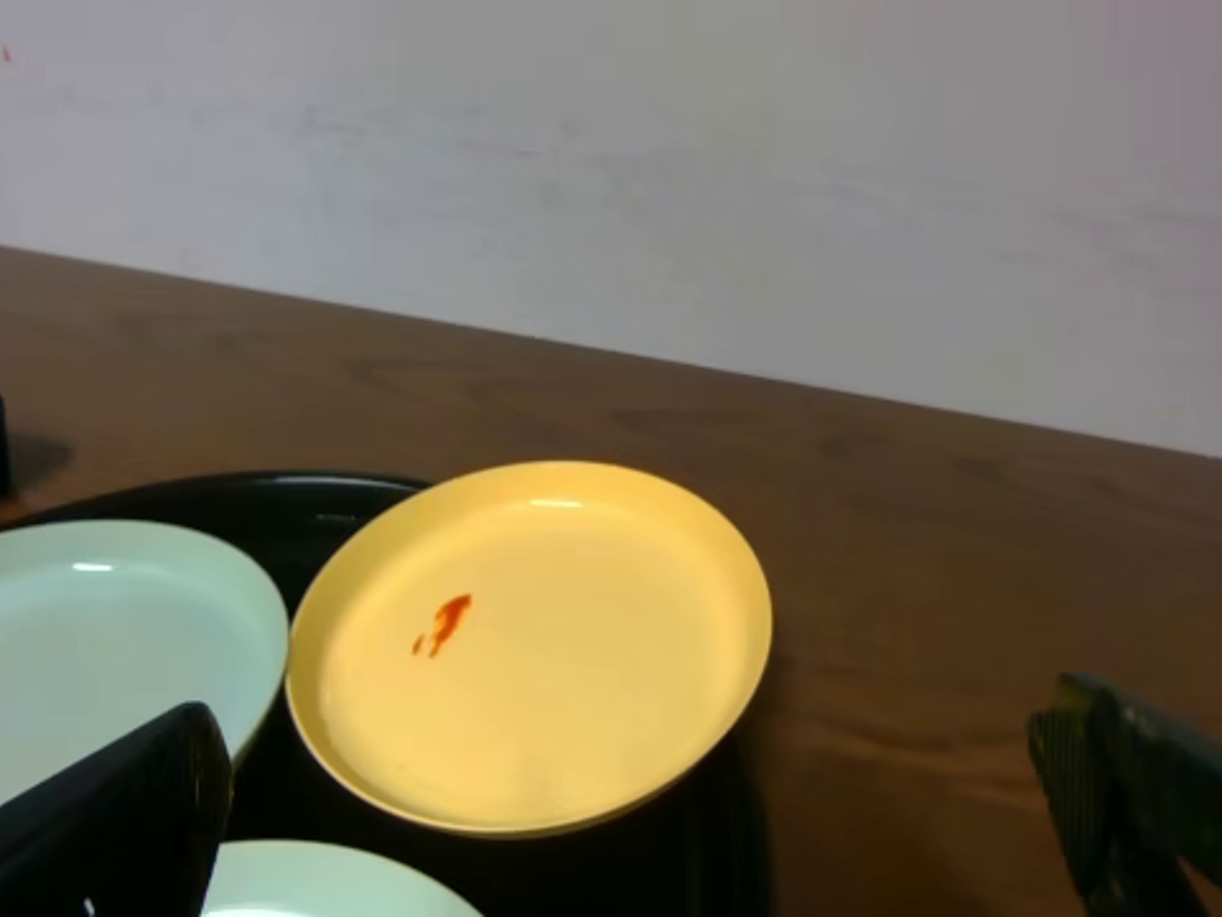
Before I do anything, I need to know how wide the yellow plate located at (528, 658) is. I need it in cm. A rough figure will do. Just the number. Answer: 18
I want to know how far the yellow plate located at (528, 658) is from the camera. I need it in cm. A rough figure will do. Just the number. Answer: 32
